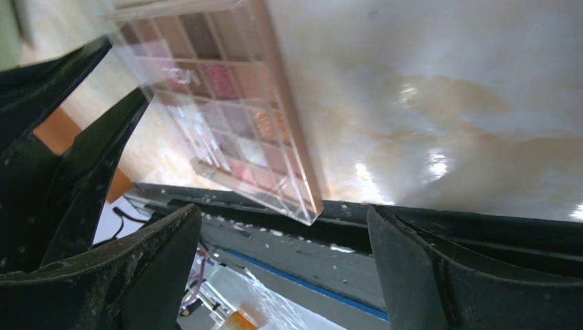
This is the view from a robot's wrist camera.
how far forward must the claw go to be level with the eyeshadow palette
About 3.7 cm.
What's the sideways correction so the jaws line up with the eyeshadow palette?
Left by 3.5 cm.
